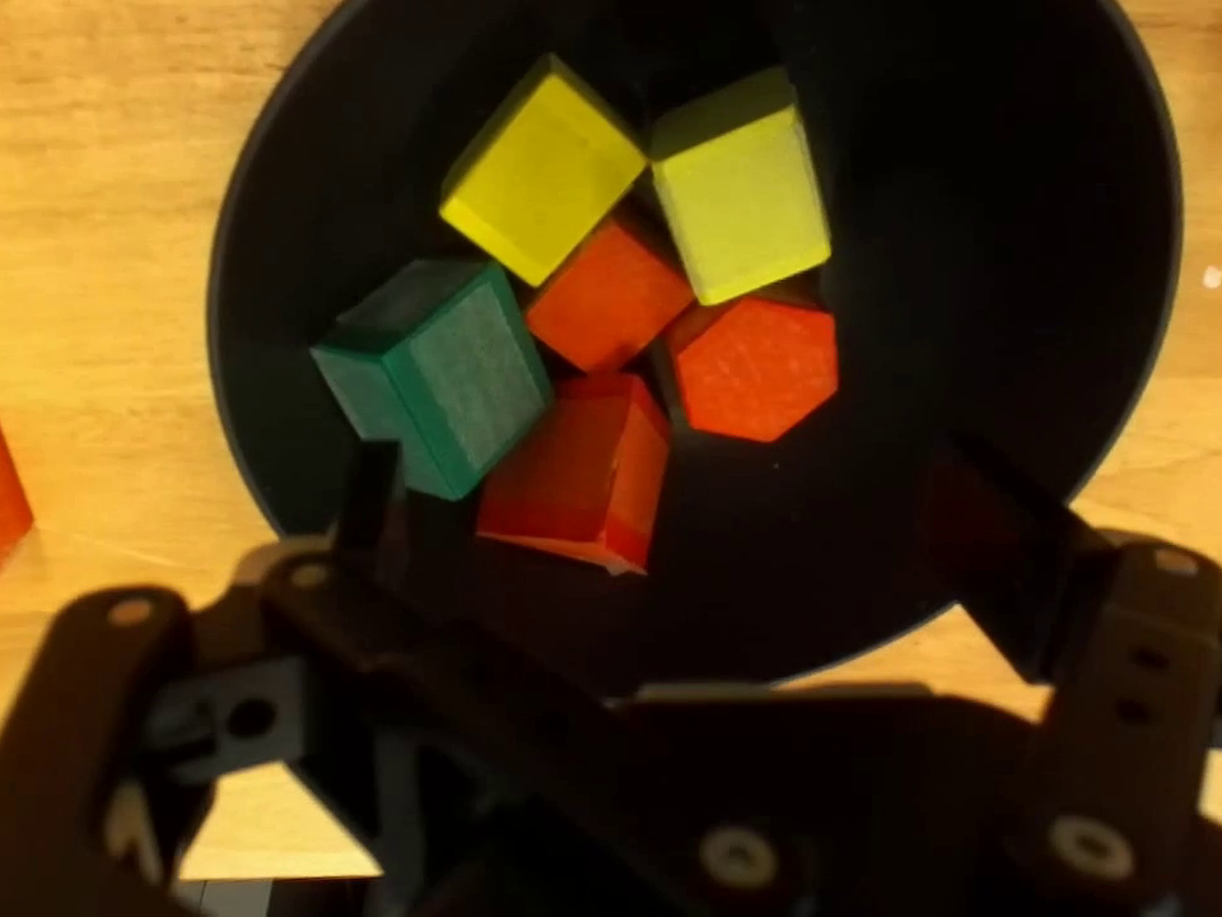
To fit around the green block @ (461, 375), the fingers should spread 0.044 meters.
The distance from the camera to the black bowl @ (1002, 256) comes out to 0.192 meters.
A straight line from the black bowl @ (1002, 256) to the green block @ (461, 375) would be 0.114 meters long.
